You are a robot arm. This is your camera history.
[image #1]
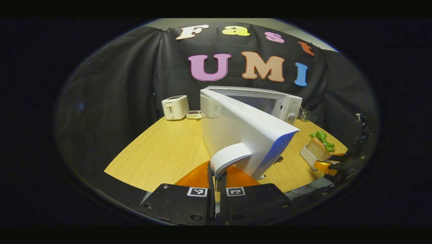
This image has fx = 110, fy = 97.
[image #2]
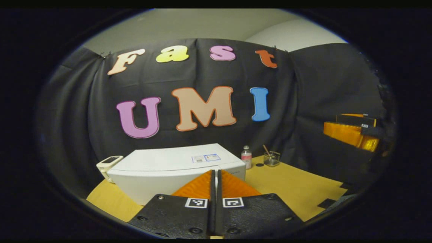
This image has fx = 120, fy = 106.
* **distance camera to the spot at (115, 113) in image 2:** 51.8 centimetres
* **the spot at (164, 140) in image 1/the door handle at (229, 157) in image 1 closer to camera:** the door handle at (229, 157) in image 1
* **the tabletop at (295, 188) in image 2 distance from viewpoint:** 37.5 centimetres
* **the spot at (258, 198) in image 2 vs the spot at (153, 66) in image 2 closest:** the spot at (258, 198) in image 2
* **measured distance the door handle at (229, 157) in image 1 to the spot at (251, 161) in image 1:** 2.4 centimetres
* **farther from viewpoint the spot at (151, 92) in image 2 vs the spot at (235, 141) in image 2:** the spot at (235, 141) in image 2
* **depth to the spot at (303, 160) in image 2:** 68.3 centimetres
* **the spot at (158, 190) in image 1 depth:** 6.2 centimetres
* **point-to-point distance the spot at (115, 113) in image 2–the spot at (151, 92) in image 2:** 26.7 centimetres
